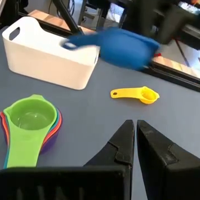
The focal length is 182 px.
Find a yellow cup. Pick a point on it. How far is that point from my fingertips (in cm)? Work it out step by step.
Where the fingertips would meet: at (139, 130), depth ≈ 10.9 cm
Yellow cup: at (136, 94), depth ≈ 47.4 cm
Ahead = object depth − fingertip depth = 47.4 − 10.9 = 36.5 cm
Right of the fingertips ≈ 3.0 cm
Down from the fingertips ≈ -3.1 cm
Straight-line distance = √(ahead² + right² + down²) = √(36.5² + 3.0² + (-3.1)²) = 36.8 cm
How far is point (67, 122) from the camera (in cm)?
35.5
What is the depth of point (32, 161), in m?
0.217
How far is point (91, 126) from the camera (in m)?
0.368
